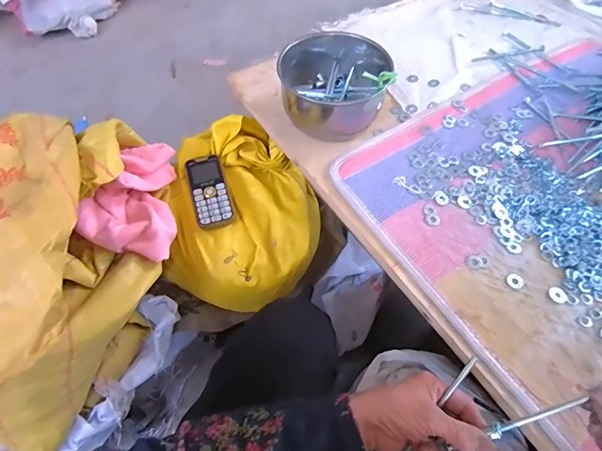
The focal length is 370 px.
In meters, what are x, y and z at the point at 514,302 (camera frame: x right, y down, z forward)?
(0.247, 0.090, 0.433)

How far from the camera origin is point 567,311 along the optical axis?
428 millimetres

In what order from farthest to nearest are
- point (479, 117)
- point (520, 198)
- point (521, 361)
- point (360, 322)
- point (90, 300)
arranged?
point (360, 322)
point (479, 117)
point (520, 198)
point (90, 300)
point (521, 361)

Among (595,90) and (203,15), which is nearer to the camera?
(595,90)

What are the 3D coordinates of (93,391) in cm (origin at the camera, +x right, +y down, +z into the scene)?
(-30.6, 24.6, 54.3)

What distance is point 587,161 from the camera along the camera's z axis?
53.2cm

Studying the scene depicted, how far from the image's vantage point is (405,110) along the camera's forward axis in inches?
23.81

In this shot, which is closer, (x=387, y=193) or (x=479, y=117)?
(x=387, y=193)

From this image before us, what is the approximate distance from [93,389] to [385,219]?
487 millimetres

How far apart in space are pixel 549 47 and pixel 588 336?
1.846ft

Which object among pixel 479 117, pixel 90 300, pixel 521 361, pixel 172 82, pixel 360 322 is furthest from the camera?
pixel 172 82

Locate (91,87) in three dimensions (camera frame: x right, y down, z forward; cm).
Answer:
(-77.4, -50.9, 135.8)

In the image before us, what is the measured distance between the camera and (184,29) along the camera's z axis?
1463 mm

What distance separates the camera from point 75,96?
1.342 m

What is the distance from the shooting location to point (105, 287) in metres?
0.473

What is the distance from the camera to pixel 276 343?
17.60 inches

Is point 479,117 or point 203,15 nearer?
point 479,117

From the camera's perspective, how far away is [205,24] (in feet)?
5.002

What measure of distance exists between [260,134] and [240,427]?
17.70 inches

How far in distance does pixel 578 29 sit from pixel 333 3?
125.8 centimetres

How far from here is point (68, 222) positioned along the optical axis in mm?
380

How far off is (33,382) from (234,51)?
54.27 inches

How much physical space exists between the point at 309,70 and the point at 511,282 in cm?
43.2
